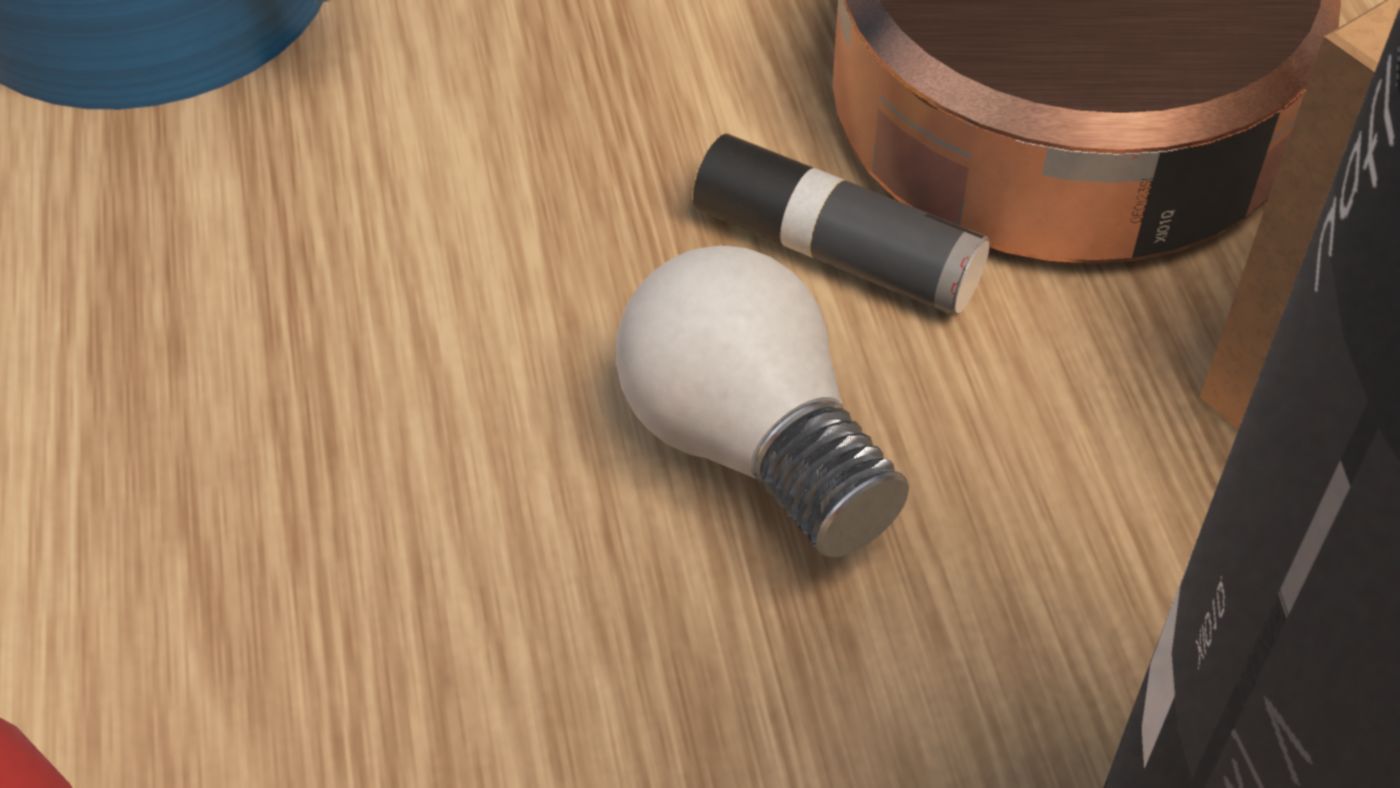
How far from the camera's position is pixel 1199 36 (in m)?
0.30

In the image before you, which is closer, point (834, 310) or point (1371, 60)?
point (1371, 60)

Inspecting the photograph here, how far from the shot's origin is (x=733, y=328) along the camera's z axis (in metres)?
0.26

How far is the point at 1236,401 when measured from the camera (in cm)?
28.6

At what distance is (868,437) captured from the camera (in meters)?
0.27

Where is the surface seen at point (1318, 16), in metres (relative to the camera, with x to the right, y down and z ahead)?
(0.102, -0.062, 0.299)

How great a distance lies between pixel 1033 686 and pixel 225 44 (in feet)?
0.62

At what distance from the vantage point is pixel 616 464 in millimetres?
288

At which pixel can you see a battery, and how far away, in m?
(841, 223), 0.302 m

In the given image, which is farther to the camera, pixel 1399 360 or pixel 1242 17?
pixel 1242 17

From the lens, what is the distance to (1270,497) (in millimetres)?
140

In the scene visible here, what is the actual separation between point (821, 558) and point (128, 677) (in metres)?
0.10

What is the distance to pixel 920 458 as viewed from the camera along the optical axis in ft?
0.94

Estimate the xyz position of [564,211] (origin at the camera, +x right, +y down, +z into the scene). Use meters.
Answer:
(-0.024, -0.032, 0.322)

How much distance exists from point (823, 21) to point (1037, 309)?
0.08 metres

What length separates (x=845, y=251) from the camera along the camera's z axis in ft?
0.99

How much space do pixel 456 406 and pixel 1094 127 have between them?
111 mm

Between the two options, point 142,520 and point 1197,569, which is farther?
point 142,520
